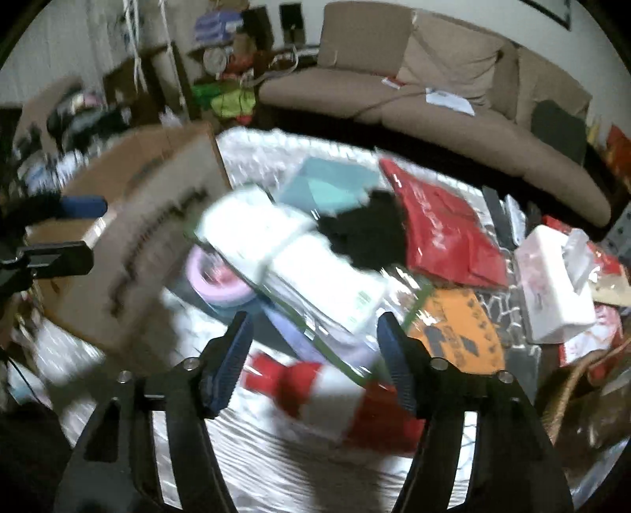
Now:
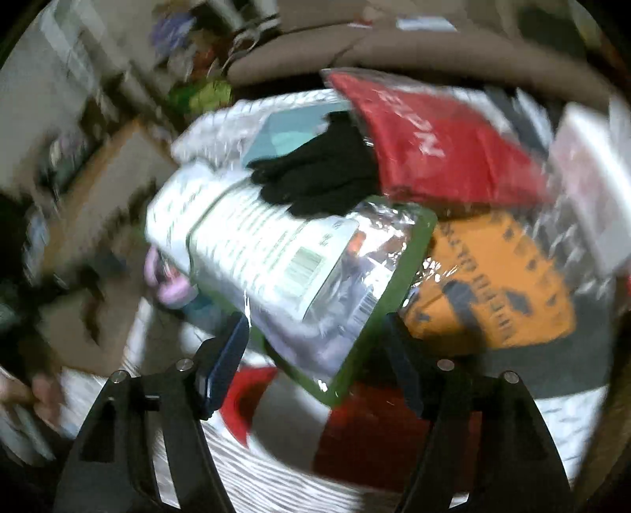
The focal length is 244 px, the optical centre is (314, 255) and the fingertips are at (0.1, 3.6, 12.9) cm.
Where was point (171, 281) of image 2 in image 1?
[217, 282]
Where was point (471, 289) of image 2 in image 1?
[441, 332]
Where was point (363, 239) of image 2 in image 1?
[388, 291]
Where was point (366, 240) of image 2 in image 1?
[390, 292]
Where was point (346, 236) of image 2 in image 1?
[385, 289]
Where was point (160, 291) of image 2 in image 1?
[204, 287]
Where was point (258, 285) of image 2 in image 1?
[325, 306]
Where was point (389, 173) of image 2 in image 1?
[414, 256]
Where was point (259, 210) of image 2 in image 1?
[329, 257]
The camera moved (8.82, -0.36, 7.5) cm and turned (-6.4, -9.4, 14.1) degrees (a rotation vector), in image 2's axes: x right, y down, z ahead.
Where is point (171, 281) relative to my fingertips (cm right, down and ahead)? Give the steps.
Match in image 1: (217, 282)
Lens distortion: too large to triangulate
Depth by eye ≈ 21.2 cm
Right of the camera ≈ -14.2 cm
Down from the camera ≈ 2.6 cm
Offset = (right, down, depth) - fingertips = (-14.2, 2.6, 21.2) - (0.1, 3.6, 12.9) = (-14.3, -1.0, 8.3) cm
Is that point where the fingertips would close? no
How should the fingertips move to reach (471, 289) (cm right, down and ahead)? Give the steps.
Match in image 1: (441, 332)
Lens distortion: too large to triangulate
Depth by eye ≈ 14.6 cm
Right of the camera ≈ 11.2 cm
Down from the camera ≈ 2.4 cm
Offset = (right, down, depth) - fingertips = (11.2, 2.4, 14.6) - (0.1, 3.6, 12.9) = (11.1, -1.2, 1.7) cm
Is that point where the fingertips would close? no
